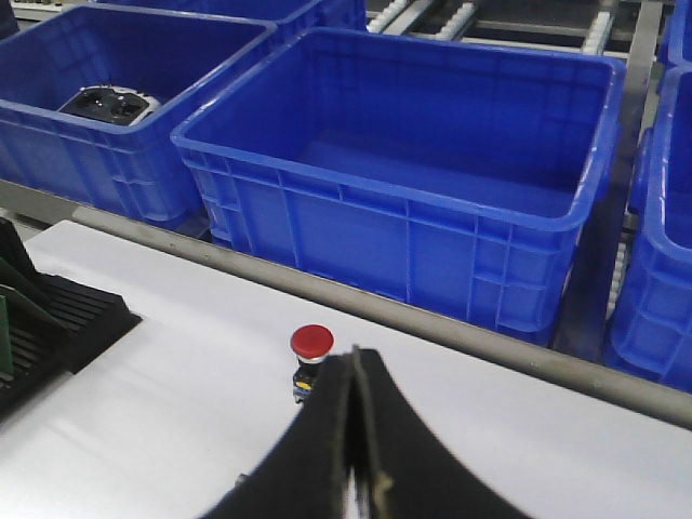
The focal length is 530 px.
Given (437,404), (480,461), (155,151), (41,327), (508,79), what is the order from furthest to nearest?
(508,79)
(155,151)
(41,327)
(437,404)
(480,461)

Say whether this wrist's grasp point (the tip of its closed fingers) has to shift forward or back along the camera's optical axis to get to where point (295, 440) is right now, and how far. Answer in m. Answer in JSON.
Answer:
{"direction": "back", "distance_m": 0.036}

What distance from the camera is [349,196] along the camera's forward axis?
20.15 inches

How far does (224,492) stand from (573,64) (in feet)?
1.936

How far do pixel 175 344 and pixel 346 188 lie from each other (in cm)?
25.3

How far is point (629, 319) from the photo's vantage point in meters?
0.467

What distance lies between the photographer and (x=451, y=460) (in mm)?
74

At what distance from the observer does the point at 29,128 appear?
2.250ft

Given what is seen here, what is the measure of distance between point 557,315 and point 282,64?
0.472 metres

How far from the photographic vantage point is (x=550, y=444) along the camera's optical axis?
465 mm

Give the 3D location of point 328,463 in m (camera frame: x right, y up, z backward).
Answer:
(-0.002, -0.030, -0.073)

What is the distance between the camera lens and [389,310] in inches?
22.93

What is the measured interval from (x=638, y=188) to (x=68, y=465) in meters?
0.558

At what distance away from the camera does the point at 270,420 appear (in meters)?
0.493

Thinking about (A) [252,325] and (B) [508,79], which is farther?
(B) [508,79]

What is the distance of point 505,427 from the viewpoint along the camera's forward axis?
0.481 m

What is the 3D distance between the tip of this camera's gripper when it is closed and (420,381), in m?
0.428

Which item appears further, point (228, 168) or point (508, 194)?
point (508, 194)

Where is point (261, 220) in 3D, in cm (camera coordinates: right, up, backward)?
(-9.2, 3.1, -60.1)

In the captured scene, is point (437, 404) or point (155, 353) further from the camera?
point (155, 353)

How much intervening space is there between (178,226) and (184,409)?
27.5cm

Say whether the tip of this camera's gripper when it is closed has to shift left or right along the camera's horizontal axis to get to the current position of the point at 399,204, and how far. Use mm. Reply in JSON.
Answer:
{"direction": "right", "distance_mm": 49}

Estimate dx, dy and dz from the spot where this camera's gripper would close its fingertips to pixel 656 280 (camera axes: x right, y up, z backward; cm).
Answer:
(24.3, 0.6, -30.4)

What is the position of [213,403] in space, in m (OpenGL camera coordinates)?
(-0.123, -0.149, -0.509)

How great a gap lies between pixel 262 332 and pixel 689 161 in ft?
1.785

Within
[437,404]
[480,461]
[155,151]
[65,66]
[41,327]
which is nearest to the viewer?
[480,461]

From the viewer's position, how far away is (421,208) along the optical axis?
0.479 metres
